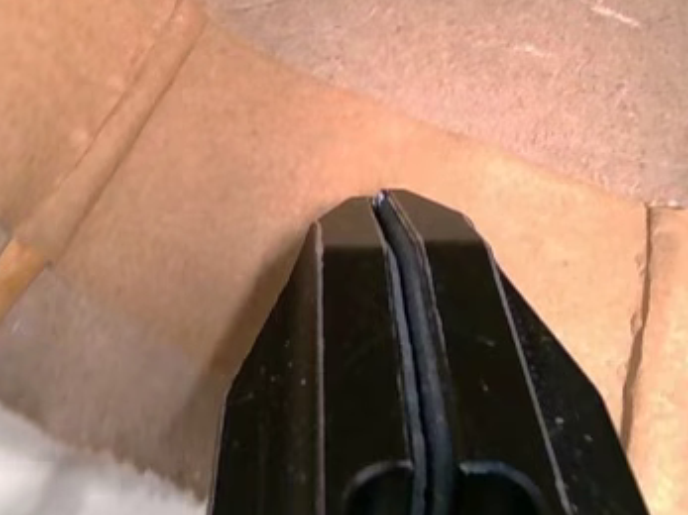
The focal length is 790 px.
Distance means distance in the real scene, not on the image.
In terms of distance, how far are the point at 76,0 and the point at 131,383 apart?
0.167ft

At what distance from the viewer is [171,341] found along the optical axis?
0.09m

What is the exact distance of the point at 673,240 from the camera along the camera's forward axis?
109 mm

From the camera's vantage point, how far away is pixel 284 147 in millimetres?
103

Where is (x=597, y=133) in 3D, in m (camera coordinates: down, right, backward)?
(-0.018, 0.036, -0.112)

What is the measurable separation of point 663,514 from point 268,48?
7.8 centimetres

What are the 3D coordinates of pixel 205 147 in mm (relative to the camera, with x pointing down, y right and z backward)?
(-14, -18, -101)

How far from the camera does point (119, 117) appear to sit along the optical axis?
9.9 centimetres

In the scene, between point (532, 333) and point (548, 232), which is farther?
point (548, 232)

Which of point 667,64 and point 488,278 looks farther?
point 667,64

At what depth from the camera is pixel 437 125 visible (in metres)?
0.11

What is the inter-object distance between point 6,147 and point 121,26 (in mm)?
23

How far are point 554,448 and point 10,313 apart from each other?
62 mm

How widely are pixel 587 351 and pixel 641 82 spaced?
0.135ft

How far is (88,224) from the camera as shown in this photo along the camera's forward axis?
9.4 cm

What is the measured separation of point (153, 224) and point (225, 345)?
0.057 ft

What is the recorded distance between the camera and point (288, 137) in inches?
4.09

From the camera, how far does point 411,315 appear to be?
0.07 metres

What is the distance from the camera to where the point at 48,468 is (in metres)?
0.09

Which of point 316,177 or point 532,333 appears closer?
point 532,333

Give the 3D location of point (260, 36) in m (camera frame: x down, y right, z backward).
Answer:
(-0.031, -0.012, -0.107)
